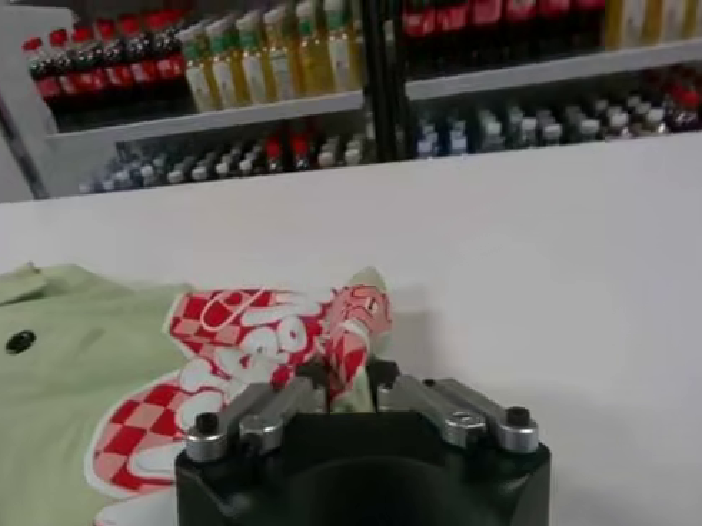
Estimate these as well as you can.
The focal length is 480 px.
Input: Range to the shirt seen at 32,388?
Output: The distance from the camera to the shirt seen at 32,388 is 265 mm.
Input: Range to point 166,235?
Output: The distance from the camera to point 166,235 is 412 mm.
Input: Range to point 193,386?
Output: The distance from the camera to point 193,386 is 246 mm.
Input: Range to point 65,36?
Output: The distance from the camera to point 65,36 is 1210 mm.
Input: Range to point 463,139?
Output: The distance from the camera to point 463,139 is 1170 mm.
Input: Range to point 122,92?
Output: The distance from the camera to point 122,92 is 1203 mm.
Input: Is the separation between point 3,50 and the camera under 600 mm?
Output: no
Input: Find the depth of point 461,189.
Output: The distance from the camera to point 461,189 comes out to 395 mm.
